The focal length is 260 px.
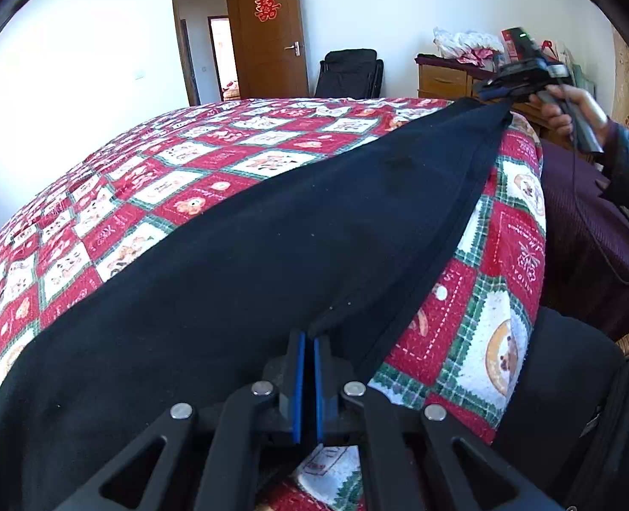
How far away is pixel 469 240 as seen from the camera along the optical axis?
0.600 ft

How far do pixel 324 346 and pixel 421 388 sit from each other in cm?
6.5

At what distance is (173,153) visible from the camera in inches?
16.10

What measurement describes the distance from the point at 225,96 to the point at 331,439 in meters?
5.076

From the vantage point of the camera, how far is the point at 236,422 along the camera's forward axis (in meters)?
0.056

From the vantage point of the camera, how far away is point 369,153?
0.834ft

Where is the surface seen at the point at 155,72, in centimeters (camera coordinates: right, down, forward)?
(-139.6, -168.0, 157.4)

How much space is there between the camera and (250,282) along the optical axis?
5.71 inches

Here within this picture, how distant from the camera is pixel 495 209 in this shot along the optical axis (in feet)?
0.645

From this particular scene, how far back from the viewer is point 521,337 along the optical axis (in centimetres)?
13.3

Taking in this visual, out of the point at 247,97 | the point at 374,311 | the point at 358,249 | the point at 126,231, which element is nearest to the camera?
the point at 374,311

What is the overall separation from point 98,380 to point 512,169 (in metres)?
0.402

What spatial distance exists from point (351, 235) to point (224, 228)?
0.090m

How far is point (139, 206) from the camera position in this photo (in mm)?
259

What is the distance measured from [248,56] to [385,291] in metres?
3.171

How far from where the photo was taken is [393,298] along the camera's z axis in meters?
0.143

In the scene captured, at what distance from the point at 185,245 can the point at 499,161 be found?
1.074 feet

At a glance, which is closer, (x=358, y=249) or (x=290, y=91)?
(x=358, y=249)

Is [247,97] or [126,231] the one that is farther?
[247,97]

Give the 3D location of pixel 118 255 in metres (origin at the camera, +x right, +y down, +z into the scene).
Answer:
(-0.184, -0.003, 0.195)

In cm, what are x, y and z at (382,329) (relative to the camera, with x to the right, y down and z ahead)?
(3.7, 3.9, 13.2)

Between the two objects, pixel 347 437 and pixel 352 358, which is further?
pixel 352 358

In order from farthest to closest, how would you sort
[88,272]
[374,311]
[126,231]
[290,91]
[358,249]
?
[290,91] → [126,231] → [88,272] → [358,249] → [374,311]
